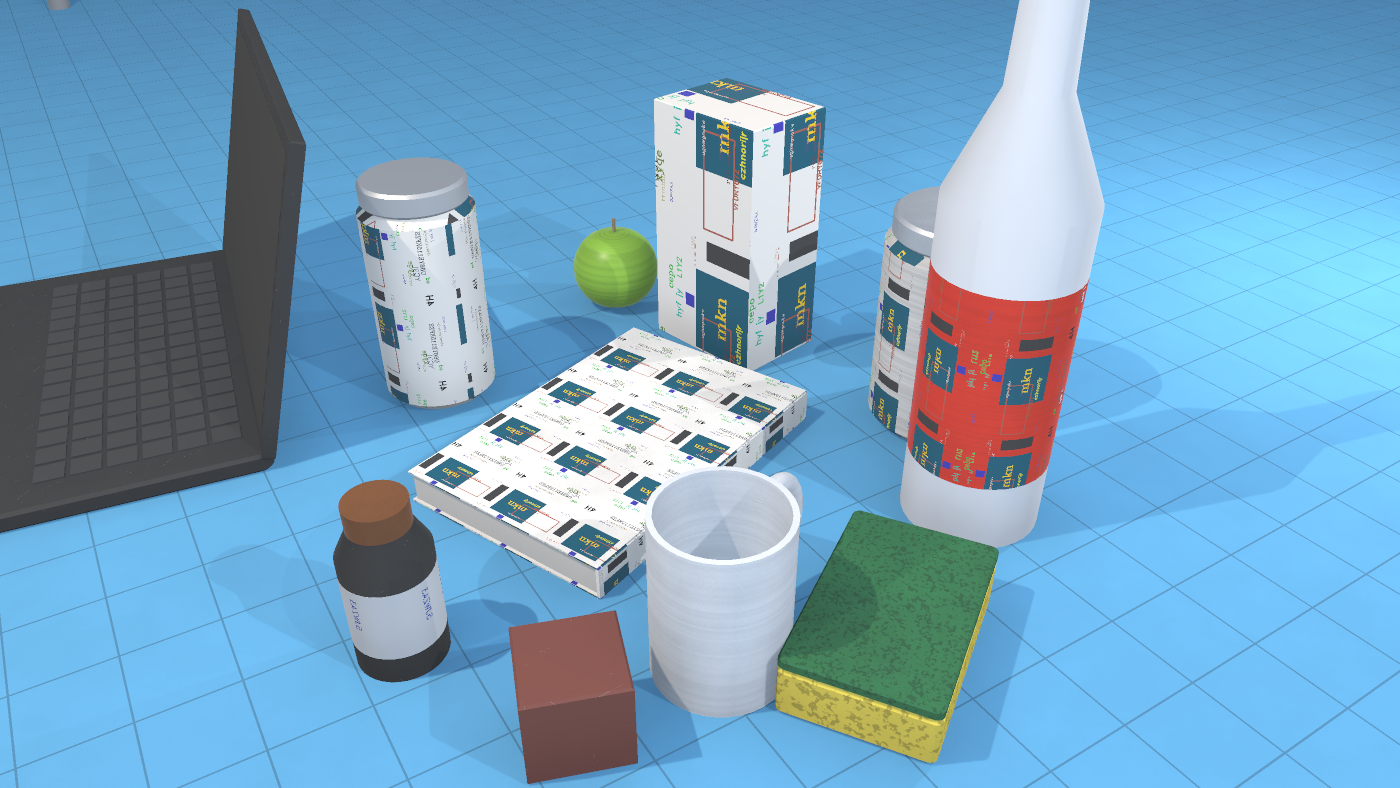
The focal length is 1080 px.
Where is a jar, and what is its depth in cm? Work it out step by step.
Location: (426, 280)
Endpoints: (408, 158), (443, 407)
Apparent span = √((443 − 408)² + (407 − 158)²) = 251 px
Physical span ≈ 15.5 cm
Distance from the camera = focal length × physical span / apparent span = 1080 × 15.5 / 251 = 66.7 cm
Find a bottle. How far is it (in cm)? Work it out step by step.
Location: (390, 584)
Endpoints: (369, 481), (409, 679)
Apparent span = √((409 − 369)² + (679 − 481)²) = 202 px
Physical span ≈ 9.6 cm
Distance from the camera = focal length × physical span / apparent span = 1080 × 9.6 / 202 = 51.3 cm
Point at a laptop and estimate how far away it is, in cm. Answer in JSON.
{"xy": [160, 341], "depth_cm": 74.0}
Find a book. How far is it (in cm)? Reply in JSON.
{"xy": [604, 453], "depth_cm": 61.7}
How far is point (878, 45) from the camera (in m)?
1.426
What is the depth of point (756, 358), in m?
0.729
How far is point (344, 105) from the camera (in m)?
1.212
